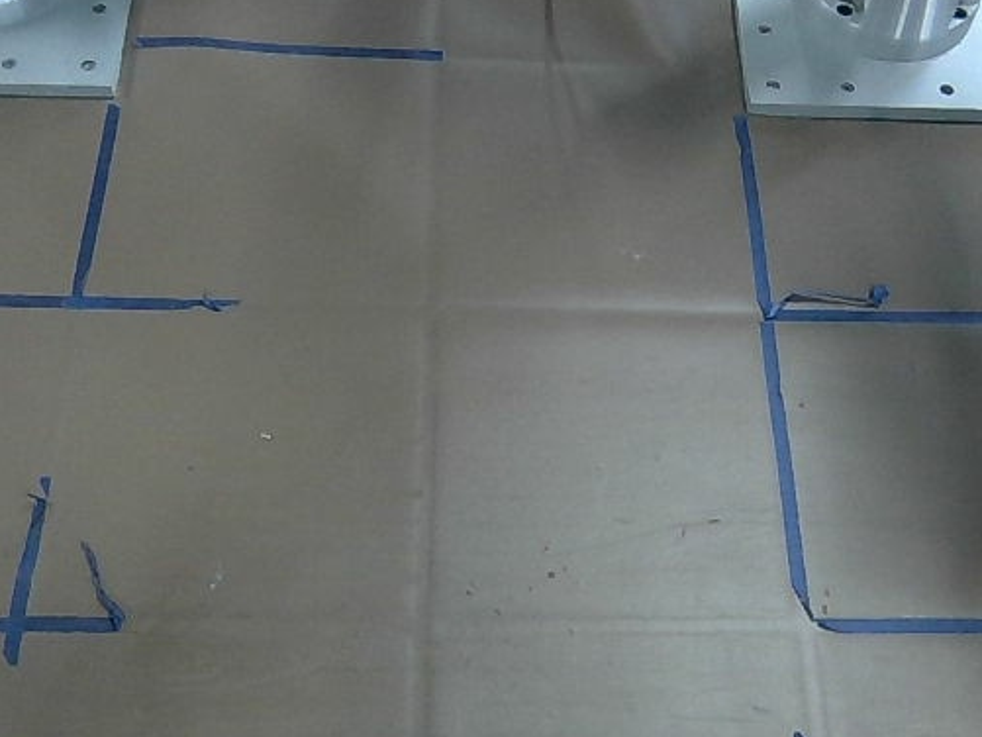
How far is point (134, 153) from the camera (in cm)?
103.1
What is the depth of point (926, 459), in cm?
93.6
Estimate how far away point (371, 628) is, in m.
0.851
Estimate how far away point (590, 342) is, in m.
0.959
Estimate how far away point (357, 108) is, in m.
1.060
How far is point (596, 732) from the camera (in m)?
0.826
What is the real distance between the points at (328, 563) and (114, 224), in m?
0.317
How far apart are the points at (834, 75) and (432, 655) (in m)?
0.573
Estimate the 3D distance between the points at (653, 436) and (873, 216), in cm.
26.3
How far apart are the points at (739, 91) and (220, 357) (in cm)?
46.4
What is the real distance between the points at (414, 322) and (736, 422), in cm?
23.5
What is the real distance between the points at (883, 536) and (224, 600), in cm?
42.9
